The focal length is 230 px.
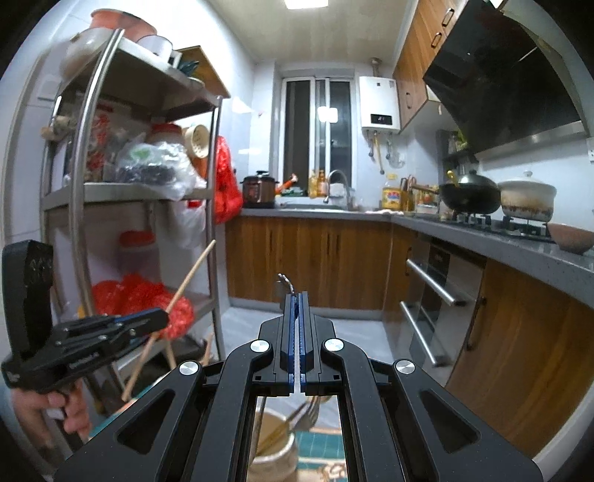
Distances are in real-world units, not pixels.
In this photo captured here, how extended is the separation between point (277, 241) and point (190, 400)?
1563mm

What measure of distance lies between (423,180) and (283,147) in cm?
136.8

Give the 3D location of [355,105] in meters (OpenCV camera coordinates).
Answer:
(0.584, -1.406, 1.945)

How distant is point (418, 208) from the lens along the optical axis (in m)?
1.385

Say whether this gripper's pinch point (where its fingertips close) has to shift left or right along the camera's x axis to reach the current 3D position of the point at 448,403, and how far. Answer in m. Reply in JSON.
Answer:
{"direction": "right", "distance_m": 0.043}

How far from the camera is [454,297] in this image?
512mm

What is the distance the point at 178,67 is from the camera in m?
0.487

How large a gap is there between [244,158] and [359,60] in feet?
5.217

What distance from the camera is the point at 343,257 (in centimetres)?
154.7

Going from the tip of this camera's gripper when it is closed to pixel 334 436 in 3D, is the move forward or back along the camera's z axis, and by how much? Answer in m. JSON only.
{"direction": "forward", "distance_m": 0.122}

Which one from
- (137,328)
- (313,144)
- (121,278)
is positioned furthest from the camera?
(313,144)

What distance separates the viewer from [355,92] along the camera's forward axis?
1.906 metres

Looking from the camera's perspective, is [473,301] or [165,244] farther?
[165,244]

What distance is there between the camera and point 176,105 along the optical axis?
27.54 inches

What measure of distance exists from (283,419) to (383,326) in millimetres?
1487

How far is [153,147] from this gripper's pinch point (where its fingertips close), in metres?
0.575

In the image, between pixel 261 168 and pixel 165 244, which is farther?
pixel 261 168

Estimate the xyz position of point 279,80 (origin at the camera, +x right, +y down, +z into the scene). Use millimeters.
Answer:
(-187, -1732, 1946)

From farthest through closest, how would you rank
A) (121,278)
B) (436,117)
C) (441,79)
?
(436,117)
(441,79)
(121,278)

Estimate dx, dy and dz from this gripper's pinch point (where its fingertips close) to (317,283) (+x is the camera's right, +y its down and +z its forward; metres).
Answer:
(0.139, 0.236, 1.480)

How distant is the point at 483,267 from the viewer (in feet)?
1.365

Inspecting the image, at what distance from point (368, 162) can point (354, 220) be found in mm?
767

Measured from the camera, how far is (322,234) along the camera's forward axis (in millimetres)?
1546

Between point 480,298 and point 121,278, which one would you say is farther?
point 121,278

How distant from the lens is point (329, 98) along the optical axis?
1984 mm

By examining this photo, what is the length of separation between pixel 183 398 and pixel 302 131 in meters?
2.367

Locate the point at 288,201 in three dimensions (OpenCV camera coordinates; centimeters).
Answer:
(-8.5, -40.3, 208.7)
